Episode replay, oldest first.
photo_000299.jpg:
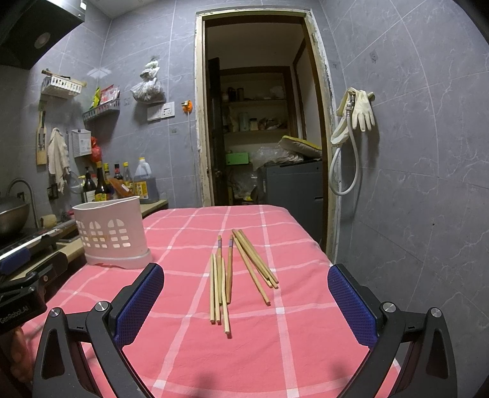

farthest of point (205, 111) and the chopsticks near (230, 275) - Point (205, 111).
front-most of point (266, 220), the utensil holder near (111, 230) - The utensil holder near (111, 230).
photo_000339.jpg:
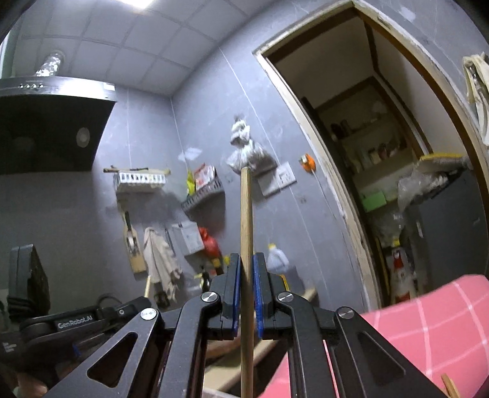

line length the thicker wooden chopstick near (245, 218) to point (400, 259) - 173.5 cm.
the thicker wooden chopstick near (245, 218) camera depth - 13.1 cm.
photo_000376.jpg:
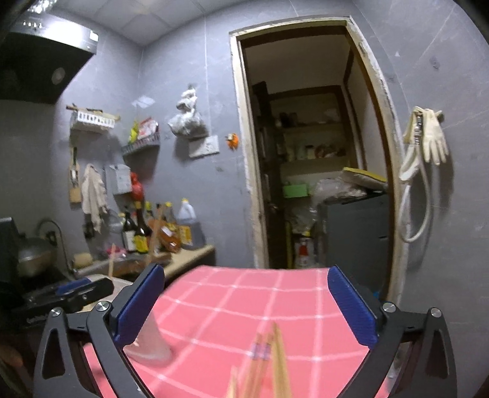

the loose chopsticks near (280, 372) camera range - 19.5 cm.
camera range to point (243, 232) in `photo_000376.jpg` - 94.2 cm.
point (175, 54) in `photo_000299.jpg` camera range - 89.7 cm.
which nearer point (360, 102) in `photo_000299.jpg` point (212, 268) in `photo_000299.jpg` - Point (212, 268) in `photo_000299.jpg`.
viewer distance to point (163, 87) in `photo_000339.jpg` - 128.8 cm.
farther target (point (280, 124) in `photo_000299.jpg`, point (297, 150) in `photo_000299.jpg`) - Point (280, 124) in `photo_000299.jpg`.
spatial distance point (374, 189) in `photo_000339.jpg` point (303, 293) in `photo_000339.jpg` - 149.5 cm.
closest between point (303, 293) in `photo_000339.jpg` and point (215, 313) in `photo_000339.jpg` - Point (215, 313) in `photo_000339.jpg`.
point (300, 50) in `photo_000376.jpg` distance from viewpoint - 137.3 cm.
